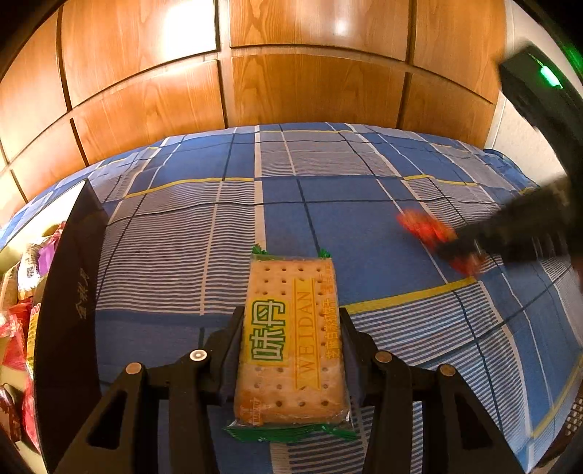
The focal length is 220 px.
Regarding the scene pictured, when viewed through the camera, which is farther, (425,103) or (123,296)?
(425,103)

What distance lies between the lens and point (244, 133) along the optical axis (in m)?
0.320

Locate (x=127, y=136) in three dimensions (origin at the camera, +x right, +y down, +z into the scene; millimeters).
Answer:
(-349, -252, 338)

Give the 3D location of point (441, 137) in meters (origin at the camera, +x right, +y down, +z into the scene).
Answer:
(0.381, -0.293, 0.408)

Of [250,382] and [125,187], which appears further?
[125,187]

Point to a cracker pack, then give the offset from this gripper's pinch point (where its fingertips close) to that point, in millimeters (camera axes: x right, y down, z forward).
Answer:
(289, 346), offset (0, 5, -40)

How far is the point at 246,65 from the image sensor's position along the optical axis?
0.297m

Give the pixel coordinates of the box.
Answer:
[69, 291]

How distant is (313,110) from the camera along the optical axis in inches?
15.13

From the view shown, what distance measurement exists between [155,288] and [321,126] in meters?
0.370

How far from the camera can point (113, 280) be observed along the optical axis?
13.1cm

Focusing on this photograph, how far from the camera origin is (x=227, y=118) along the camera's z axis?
0.375 m

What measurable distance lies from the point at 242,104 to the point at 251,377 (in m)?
0.445

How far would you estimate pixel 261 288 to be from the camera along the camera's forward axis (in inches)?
4.39

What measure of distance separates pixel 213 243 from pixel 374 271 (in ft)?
0.383

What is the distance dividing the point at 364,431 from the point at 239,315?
84mm

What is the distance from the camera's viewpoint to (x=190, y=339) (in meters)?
0.109

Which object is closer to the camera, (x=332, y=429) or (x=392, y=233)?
(x=332, y=429)

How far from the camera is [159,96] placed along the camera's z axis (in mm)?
300

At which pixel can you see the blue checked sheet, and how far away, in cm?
[218,255], 15.1 cm
